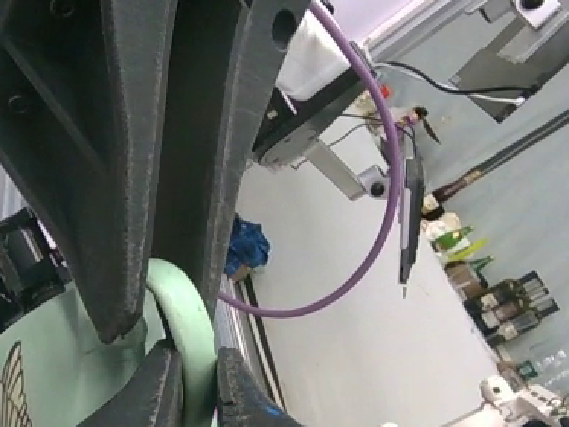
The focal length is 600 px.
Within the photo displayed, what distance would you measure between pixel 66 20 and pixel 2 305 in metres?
0.498

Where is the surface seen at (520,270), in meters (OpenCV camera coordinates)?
(0.921, 0.232, 2.472)

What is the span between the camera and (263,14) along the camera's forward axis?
148 millimetres

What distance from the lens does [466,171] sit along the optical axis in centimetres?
274.7

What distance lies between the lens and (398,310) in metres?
2.346

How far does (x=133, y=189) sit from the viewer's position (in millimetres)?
126

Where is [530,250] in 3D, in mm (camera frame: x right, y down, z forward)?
(959, 155, 2490)

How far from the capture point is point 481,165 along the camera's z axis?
2702 millimetres

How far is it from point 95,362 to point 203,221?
0.142ft

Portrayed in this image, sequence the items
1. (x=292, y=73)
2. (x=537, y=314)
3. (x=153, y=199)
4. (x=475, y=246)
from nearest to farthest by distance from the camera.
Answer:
(x=153, y=199) → (x=292, y=73) → (x=537, y=314) → (x=475, y=246)

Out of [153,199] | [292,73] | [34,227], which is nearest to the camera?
[153,199]

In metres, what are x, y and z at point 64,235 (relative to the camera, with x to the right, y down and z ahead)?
(-0.053, 0.005, 0.140)

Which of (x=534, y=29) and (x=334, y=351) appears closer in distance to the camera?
(x=534, y=29)

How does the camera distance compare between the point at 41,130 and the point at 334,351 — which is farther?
the point at 334,351

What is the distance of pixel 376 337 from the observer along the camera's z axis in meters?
2.343

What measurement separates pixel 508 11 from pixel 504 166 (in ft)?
6.474

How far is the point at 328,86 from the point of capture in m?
0.494

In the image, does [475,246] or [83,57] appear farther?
[475,246]

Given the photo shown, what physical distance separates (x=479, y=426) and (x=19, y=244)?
0.769 meters

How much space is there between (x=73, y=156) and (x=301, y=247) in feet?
8.458

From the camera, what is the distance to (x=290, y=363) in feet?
8.121

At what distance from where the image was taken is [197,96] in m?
0.148

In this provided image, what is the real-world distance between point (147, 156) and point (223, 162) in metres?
0.020
